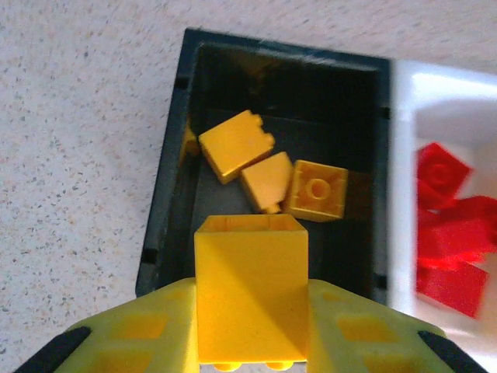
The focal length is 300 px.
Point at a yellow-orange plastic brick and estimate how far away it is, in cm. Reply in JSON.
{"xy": [237, 143], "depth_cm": 20.0}
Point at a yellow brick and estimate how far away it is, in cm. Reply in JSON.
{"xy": [251, 256], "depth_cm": 8.3}
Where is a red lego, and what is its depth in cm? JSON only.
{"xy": [443, 174], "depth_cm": 19.7}
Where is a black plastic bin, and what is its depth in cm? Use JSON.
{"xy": [321, 101], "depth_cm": 20.4}
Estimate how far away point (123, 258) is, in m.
0.214
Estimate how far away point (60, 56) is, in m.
0.241
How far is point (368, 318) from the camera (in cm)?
6.8
